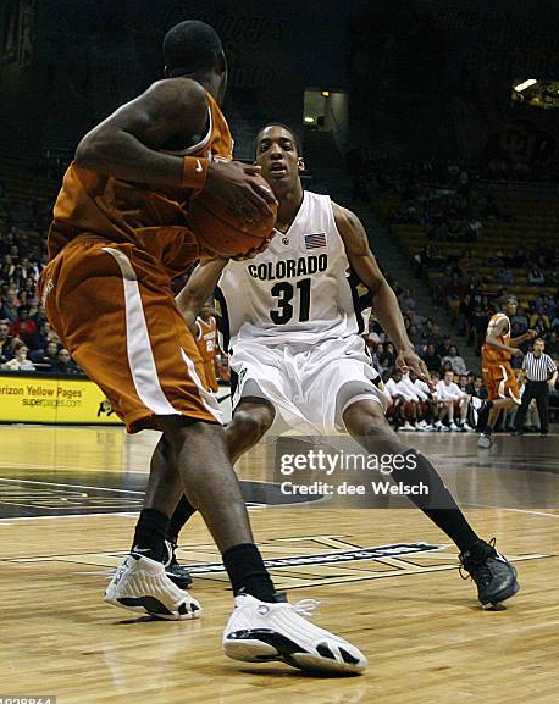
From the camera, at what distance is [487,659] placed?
306cm

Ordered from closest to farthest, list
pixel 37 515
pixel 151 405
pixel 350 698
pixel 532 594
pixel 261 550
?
pixel 350 698 → pixel 151 405 → pixel 532 594 → pixel 261 550 → pixel 37 515

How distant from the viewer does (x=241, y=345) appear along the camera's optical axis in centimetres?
492

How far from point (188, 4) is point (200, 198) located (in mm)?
26401

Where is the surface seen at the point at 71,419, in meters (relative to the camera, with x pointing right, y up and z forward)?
(-3.29, -1.06, 18.45)

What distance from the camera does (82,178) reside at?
3.35 metres

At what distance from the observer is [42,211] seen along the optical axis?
84.2ft

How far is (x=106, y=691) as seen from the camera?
256 centimetres

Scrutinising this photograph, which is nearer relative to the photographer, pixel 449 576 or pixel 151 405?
pixel 151 405

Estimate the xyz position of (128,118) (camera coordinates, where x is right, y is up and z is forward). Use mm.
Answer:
(-403, 624, 3118)

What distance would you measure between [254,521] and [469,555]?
8.04 feet

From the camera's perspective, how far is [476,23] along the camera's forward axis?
3036 cm

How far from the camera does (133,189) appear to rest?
3313mm

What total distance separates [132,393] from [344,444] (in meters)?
11.7

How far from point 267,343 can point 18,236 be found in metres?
19.2

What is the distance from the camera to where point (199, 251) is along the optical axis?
3453 millimetres

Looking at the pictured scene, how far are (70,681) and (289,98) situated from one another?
2853cm

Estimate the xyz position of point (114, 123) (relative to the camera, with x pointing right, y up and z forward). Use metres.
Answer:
(-0.44, 0.61, 3.12)

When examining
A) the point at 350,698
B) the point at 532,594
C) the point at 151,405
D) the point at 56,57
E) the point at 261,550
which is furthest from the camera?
the point at 56,57

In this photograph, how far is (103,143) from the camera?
3.10m

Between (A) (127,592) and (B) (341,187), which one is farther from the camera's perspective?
(B) (341,187)

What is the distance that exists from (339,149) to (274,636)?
30.1 m

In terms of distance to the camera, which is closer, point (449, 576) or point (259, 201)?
point (259, 201)
